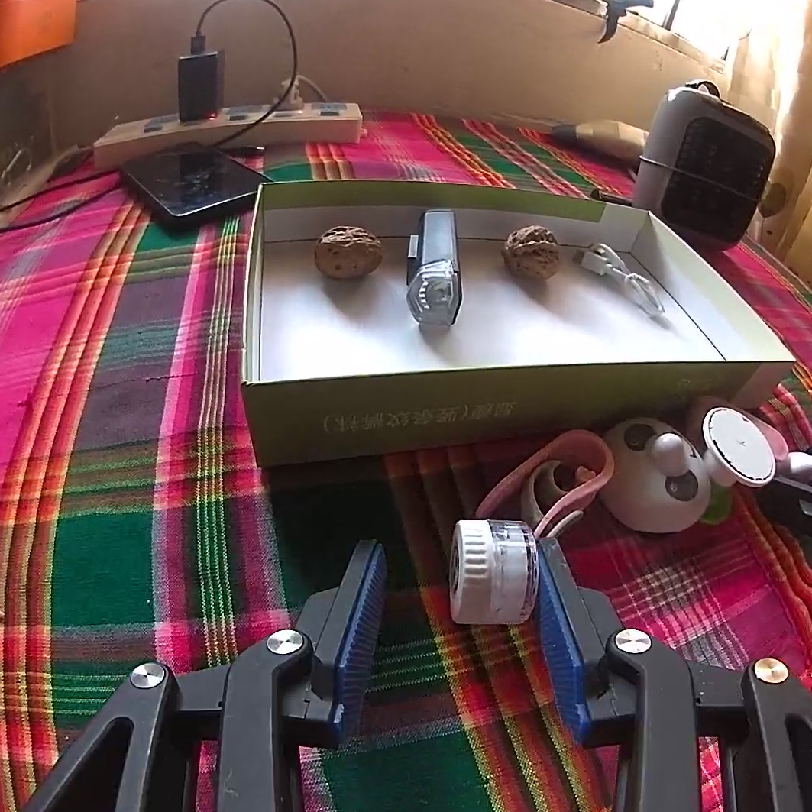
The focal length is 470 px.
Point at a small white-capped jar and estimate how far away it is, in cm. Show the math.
Pixel: (492, 573)
Opposite edges: (493, 520), (493, 625)
Span in pixels = 625 - 520 = 105 px
Actual span ≈ 2.7 cm
Depth = focal length × actual span / span in pixels = 470 × 2.7 / 105 = 12.1 cm
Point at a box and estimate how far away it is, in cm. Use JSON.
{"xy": [501, 415], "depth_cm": 15.1}
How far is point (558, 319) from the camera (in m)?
0.222
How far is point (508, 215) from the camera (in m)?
0.251
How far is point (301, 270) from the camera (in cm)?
20.8
